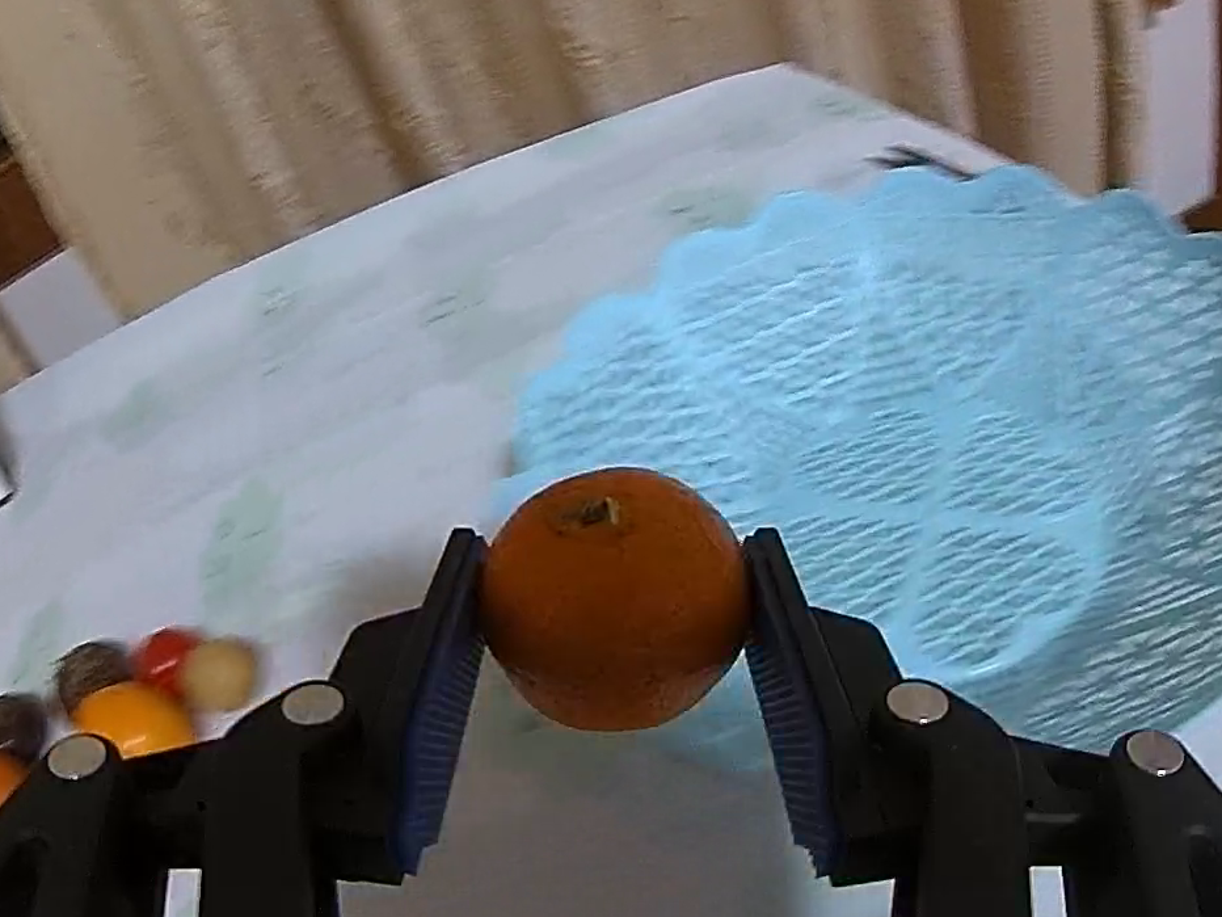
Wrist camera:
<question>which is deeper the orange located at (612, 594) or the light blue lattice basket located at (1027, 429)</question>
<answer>The light blue lattice basket.</answer>
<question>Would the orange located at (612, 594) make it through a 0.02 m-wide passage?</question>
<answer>No.</answer>
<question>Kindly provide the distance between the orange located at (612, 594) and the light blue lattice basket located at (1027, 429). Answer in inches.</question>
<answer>Roughly 6.8 in.</answer>
